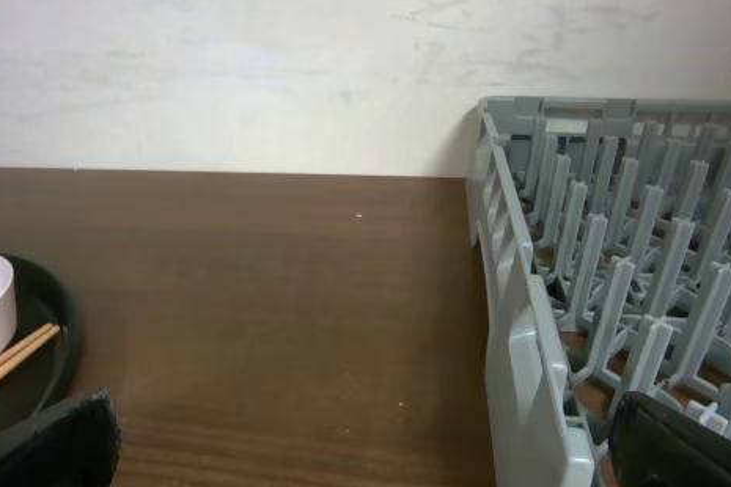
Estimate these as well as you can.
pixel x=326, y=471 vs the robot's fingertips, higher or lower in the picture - lower
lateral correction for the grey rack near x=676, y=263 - right
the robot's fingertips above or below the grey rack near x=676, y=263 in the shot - below
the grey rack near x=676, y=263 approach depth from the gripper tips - 229 mm
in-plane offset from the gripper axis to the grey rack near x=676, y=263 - 213 mm to the right / 91 mm down
